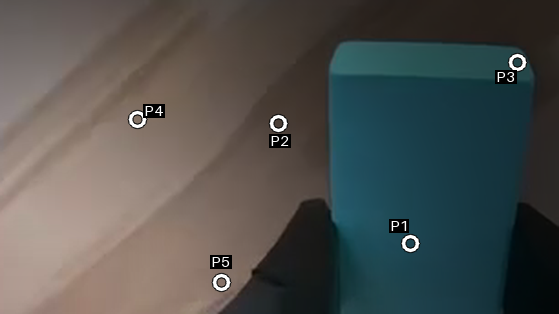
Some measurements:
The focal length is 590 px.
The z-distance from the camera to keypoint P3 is 8.4 centimeters.
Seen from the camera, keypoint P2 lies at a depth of 12.3 centimeters.
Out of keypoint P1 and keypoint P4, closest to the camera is keypoint P1.
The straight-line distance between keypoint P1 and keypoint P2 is 4.1 centimeters.
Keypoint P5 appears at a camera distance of 14.1 centimeters.
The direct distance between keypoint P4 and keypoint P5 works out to 4.2 centimeters.
